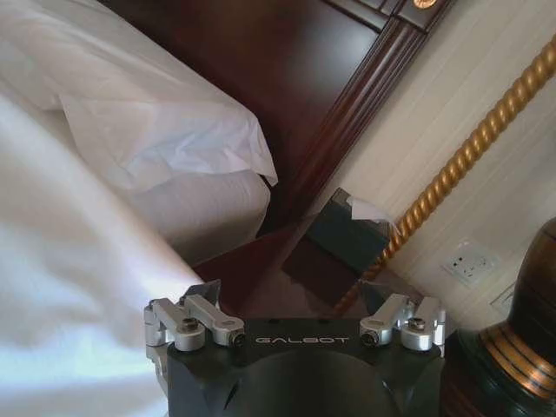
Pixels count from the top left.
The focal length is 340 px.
Input: closer to camera: the dark headboard located at (286, 79) or the point at (86, 94)?
Output: The point at (86, 94)
Input: How far off is the point at (509, 56) from whoever took this picture?
Output: Approx. 640 mm
Input: Which is closest to the camera between the point at (56, 95) and the point at (294, 34)?
Output: The point at (56, 95)
Input: Give me the depth of the point at (301, 261).
Output: Approx. 519 mm
Input: Depth to the point at (146, 199), please.
Output: Approx. 491 mm
Input: Checking: how far is the point at (69, 129) from my camera right now?
Output: Approx. 500 mm
Input: Please give distance of the point at (56, 95) from the dark headboard located at (286, 79).
Output: Approx. 490 mm
